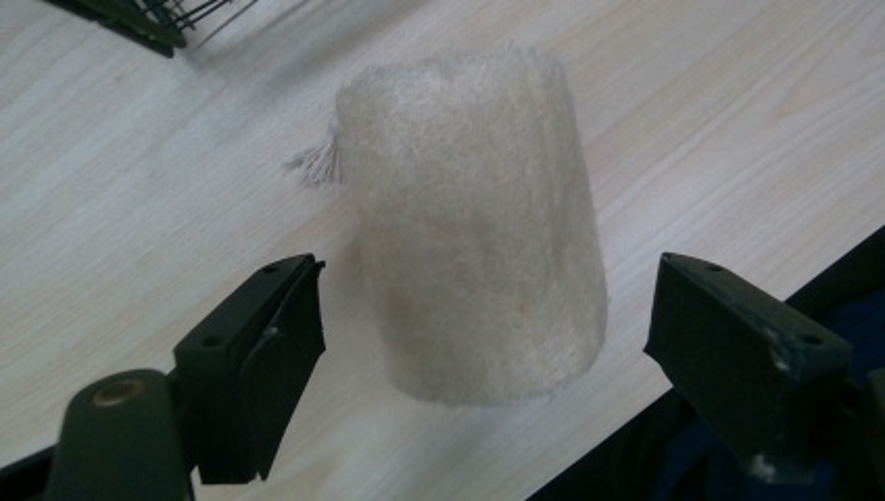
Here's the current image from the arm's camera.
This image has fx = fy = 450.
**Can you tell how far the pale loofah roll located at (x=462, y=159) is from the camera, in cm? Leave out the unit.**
9.4

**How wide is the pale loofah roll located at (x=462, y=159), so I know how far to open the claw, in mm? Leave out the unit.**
57

